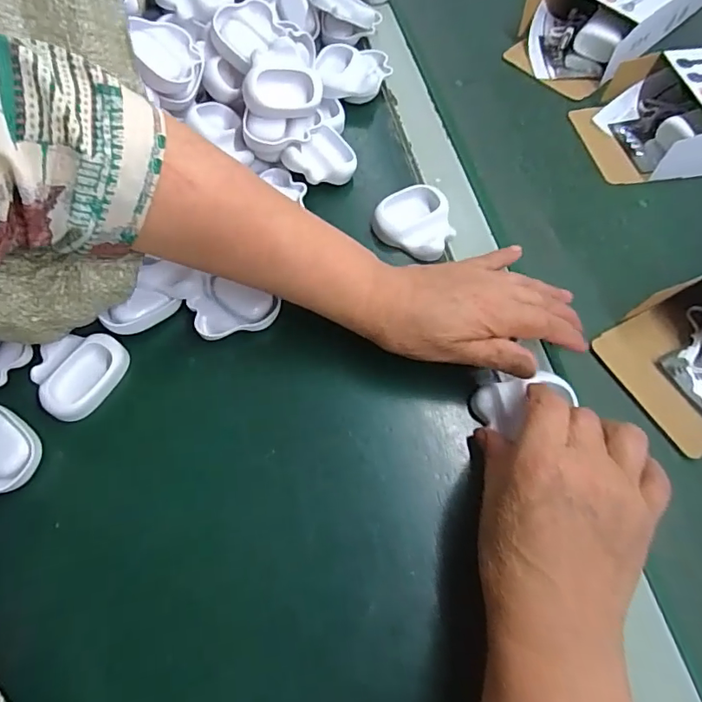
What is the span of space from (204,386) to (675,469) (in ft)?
1.021

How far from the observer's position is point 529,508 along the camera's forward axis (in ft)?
0.859

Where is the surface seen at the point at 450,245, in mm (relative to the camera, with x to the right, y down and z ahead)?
(76, -86, 402)

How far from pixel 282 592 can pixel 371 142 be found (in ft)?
1.244

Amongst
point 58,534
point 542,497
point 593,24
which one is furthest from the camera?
point 593,24

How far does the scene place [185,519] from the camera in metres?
0.309

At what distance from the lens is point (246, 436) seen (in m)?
0.332

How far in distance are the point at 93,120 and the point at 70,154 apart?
2.3 centimetres

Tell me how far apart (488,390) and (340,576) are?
14.8 centimetres

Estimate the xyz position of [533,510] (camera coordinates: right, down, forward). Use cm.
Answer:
(8.5, 7.6, 26.1)

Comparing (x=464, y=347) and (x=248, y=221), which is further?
(x=464, y=347)

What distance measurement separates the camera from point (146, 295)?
341 mm

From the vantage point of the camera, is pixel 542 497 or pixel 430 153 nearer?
pixel 542 497

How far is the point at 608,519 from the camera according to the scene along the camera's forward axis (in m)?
0.259

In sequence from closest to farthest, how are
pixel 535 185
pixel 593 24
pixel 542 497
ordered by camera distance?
pixel 542 497, pixel 535 185, pixel 593 24

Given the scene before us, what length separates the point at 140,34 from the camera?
0.340m

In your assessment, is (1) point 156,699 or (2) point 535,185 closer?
(1) point 156,699

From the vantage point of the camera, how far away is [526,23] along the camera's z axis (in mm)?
506

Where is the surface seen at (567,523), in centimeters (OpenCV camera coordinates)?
(9.9, 8.0, 25.7)

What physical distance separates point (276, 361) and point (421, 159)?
229 mm

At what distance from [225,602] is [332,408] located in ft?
0.434

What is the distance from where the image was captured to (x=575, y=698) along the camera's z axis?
0.234 metres

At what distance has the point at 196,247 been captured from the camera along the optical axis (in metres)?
0.279
